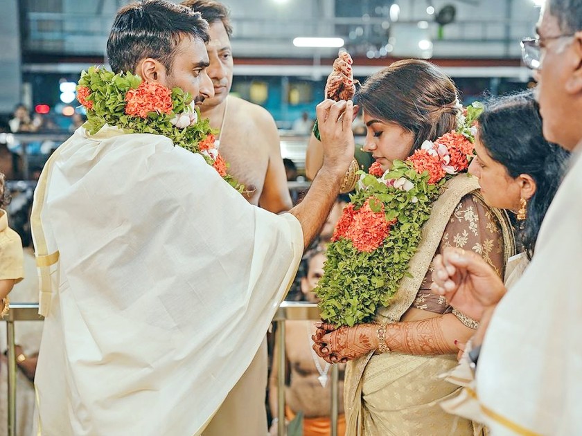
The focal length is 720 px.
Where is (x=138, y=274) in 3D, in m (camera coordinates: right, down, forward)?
(-0.48, 0.18, 2.24)

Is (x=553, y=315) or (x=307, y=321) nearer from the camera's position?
(x=553, y=315)

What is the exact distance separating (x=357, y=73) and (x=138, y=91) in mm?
11299

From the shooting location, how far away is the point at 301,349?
3750mm

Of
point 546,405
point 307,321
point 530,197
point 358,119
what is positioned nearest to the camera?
point 546,405

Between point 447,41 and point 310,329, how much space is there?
1443 cm

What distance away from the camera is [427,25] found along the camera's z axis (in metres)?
14.9

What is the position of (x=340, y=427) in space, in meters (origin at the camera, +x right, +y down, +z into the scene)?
(0.25, 1.07, 3.67)

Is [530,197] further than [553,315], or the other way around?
[530,197]

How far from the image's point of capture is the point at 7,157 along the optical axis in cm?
621

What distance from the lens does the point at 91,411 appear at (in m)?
2.19

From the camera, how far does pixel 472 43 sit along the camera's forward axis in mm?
16812

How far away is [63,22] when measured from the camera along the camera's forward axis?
1470 cm

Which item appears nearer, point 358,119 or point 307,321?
point 307,321

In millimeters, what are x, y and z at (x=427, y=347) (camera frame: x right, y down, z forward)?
(415, 394, 2184)

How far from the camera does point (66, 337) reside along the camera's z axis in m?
2.25

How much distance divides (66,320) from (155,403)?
40cm

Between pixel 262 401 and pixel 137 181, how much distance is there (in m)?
0.90

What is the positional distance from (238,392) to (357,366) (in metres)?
0.41

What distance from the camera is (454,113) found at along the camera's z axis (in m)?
2.44

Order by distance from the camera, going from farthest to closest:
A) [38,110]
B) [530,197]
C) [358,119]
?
[38,110]
[358,119]
[530,197]

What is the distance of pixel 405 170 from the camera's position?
229 centimetres

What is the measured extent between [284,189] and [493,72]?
12.6m
